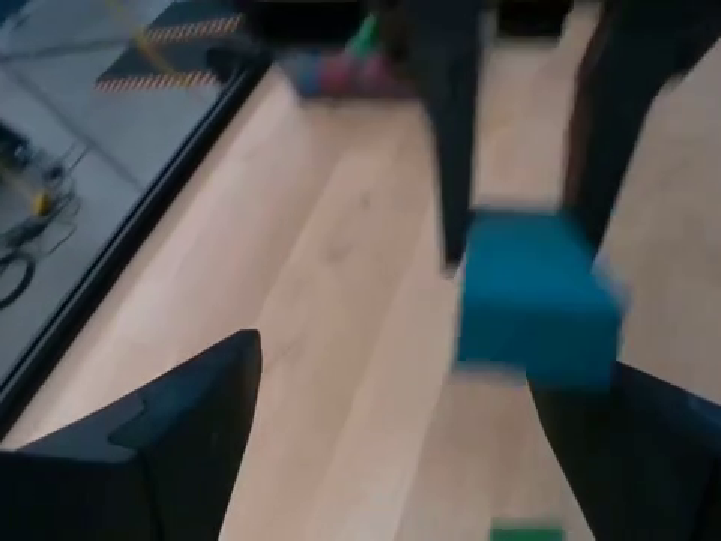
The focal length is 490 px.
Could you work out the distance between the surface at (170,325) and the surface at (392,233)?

Approximately 182mm.

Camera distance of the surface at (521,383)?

Approximately 260mm.

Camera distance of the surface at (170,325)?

Approximately 367mm.

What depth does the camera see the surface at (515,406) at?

Approximately 254mm.

